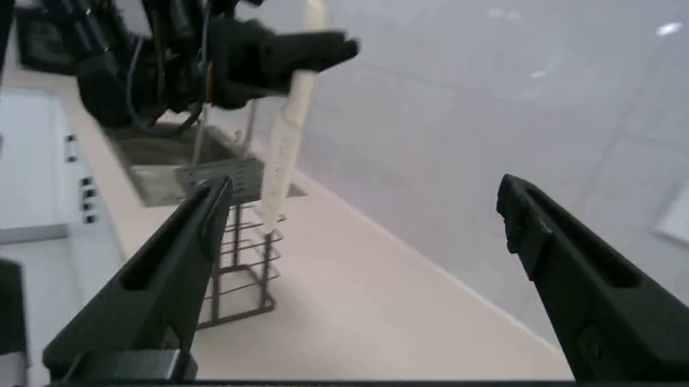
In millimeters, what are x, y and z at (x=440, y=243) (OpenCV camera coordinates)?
(225, 115, 802)

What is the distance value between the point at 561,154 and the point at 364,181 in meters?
0.48

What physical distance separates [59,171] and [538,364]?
1.82 m

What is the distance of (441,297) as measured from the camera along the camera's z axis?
2.179 ft

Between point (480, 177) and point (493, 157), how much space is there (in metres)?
0.05

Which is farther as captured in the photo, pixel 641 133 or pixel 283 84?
pixel 641 133

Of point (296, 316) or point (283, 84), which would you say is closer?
point (283, 84)

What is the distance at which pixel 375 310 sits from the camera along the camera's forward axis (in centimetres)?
59.1

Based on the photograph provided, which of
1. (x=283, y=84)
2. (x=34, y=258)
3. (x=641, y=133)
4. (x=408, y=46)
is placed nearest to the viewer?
(x=283, y=84)

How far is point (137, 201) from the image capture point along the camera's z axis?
2.424 feet

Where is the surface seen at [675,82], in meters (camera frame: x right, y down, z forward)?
(0.481, -0.160, 0.504)

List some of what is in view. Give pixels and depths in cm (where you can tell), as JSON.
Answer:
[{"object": "knife", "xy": [282, 140], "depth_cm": 30.6}, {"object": "wire rack", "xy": [242, 258]}]

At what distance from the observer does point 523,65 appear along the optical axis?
64.8 centimetres

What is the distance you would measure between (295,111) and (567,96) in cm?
53.4

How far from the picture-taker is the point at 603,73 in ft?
1.85

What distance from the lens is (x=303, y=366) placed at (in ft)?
1.52

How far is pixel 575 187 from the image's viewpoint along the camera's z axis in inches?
23.63

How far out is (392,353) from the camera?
514 mm
